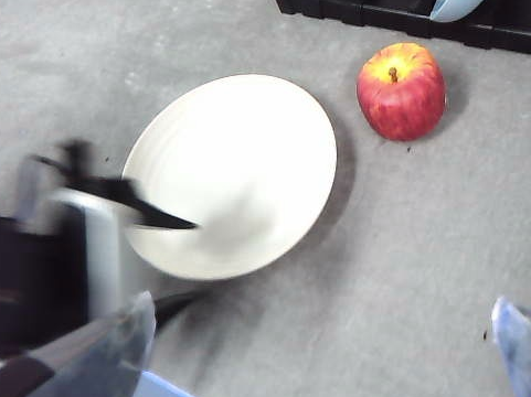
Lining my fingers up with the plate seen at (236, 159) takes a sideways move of 0.08 m left.
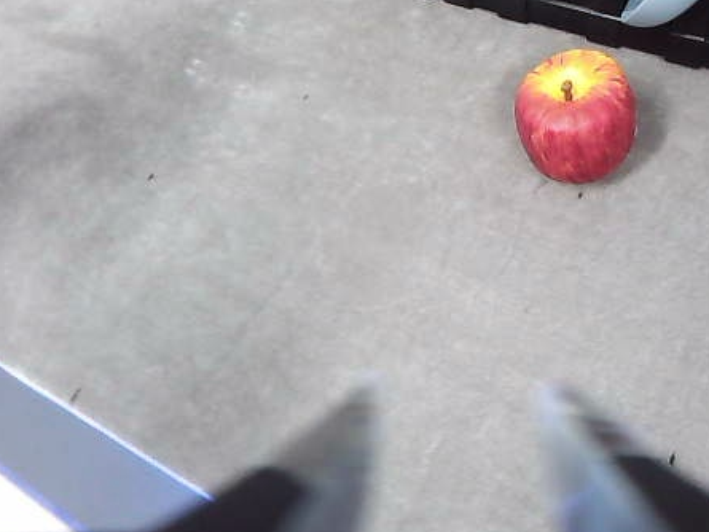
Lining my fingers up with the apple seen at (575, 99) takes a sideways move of 0.06 m right.
